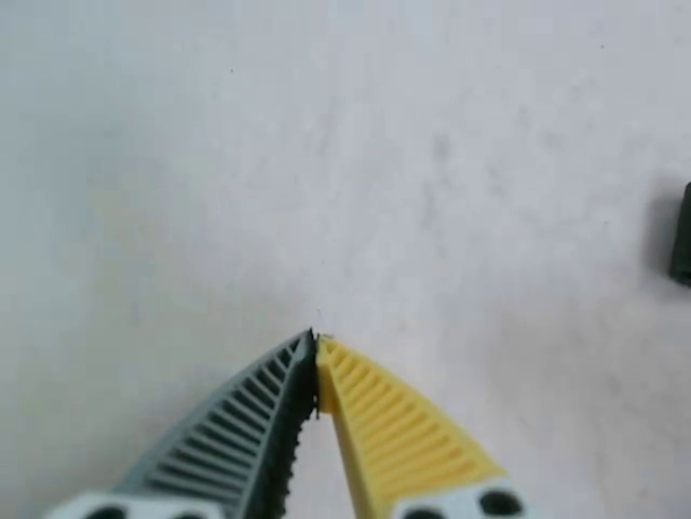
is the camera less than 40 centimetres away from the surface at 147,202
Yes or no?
yes

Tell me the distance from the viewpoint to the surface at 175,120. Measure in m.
I'd estimate 0.186 metres.

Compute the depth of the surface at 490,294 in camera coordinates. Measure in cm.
The depth is 15.9 centimetres.

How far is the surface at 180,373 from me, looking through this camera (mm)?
About 158 millimetres from the camera.

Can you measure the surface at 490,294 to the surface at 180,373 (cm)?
I'd say 10.4 centimetres.

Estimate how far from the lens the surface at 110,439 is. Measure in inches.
Depth: 6.0 inches.

